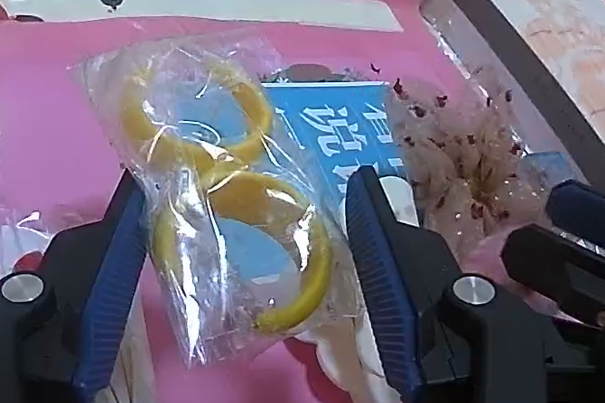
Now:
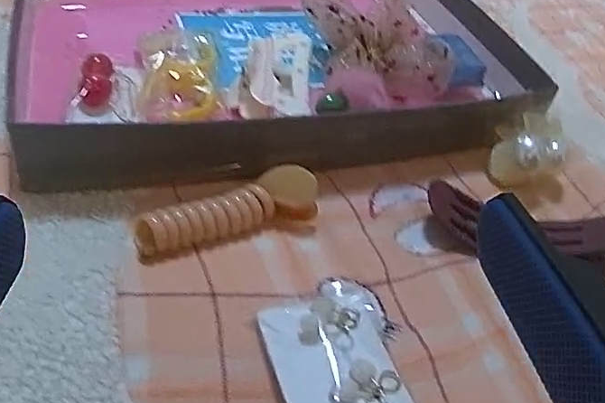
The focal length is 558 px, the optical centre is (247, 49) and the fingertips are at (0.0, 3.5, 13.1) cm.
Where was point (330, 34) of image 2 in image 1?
[417, 156]
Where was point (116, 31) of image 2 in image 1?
[53, 125]
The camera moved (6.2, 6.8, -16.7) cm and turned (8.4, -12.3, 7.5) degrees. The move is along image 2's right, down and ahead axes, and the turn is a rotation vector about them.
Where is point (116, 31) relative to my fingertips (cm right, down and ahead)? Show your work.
In image 1: (53, 125)
Lens distortion: small
Without the rotation = (53, 125) rotated by (-8.4, 12.3, -7.5) degrees = (192, 222)
Shift in y = 222 - 31 = 191 px
Pixels from centre = 222 - 49 = 173 px
Depth = (focal length × move down - pixels from centre × move ahead) / shift = (558 × 6.8 - 173 × (-16.7)) / 191 = (3794.4 - (-2889.1)) / 191 = 6683.5 / 191 = 35.0 cm
Right of the camera ≈ -8.4 cm
Down from the camera ≈ -1.2 cm
From the fingertips = (right, down, depth) - fingertips = (-8.4, -1.2, 35.0) - (0.0, 3.5, 13.1) = (-8.4, -4.7, 21.9) cm
Between the fingers? no
